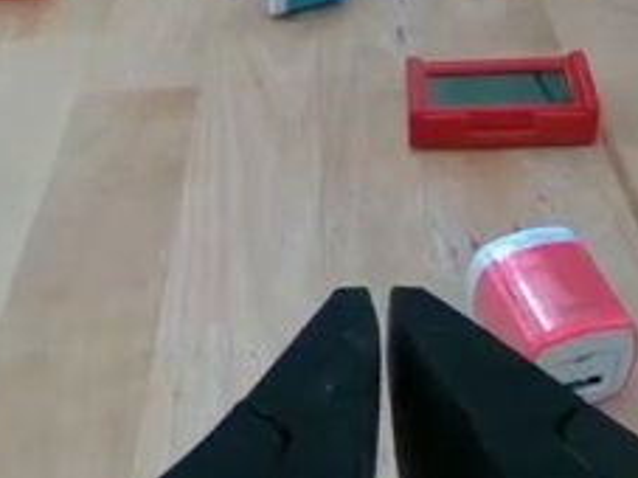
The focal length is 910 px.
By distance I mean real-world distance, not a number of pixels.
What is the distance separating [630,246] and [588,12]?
0.456 feet

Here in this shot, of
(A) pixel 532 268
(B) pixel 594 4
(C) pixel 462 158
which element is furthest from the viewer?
(B) pixel 594 4

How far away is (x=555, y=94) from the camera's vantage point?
304 millimetres

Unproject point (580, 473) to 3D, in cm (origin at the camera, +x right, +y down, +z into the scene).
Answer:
(1.8, 1.6, 6.5)

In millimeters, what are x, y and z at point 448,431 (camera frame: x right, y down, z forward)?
(11, 16, 80)

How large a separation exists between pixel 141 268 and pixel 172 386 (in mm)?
48

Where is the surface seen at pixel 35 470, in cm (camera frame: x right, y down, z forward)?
(-6.9, 5.6, 22.4)

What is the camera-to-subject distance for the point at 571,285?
21.6 centimetres

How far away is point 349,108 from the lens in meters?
0.33

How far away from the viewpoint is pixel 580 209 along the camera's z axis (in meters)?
0.28

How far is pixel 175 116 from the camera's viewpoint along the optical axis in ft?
1.10

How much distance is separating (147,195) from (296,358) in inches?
8.82

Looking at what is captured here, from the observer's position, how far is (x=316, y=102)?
0.34 m

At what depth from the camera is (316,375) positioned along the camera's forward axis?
0.266ft

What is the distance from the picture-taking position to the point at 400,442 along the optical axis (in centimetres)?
9.9

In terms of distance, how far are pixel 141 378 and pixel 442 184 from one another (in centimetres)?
11.4

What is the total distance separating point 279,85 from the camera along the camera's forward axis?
34.5 cm

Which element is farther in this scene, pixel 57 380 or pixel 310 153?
pixel 310 153

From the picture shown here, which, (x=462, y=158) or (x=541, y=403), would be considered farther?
(x=462, y=158)

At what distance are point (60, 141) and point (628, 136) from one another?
19.9 centimetres

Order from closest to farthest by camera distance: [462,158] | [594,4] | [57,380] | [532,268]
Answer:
[532,268]
[57,380]
[462,158]
[594,4]

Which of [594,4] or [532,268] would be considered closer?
[532,268]

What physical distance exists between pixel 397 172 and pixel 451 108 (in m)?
0.03
